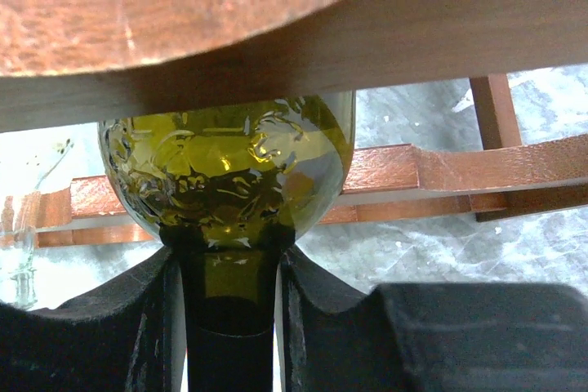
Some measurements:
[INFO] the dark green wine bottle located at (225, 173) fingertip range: 6.8 centimeters
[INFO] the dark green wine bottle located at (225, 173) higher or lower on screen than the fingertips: higher
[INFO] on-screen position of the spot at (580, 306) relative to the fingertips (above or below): below
